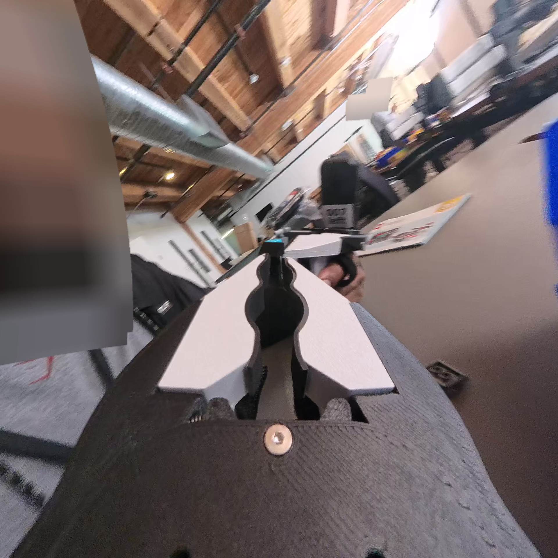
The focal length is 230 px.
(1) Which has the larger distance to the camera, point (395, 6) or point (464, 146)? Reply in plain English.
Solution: The farther one is point (395, 6).
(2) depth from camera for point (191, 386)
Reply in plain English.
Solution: Approximately 0.2 feet.
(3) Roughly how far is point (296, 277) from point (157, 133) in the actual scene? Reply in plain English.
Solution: It comes to 10.6 feet.
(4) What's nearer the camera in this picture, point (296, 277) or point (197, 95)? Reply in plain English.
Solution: It's point (296, 277).
